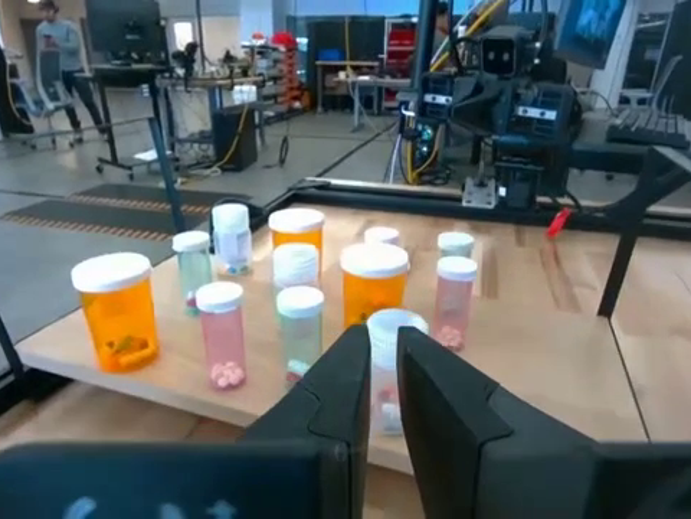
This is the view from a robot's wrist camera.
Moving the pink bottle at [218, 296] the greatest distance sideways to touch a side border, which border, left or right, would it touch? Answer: right
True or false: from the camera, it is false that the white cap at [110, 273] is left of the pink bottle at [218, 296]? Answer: false
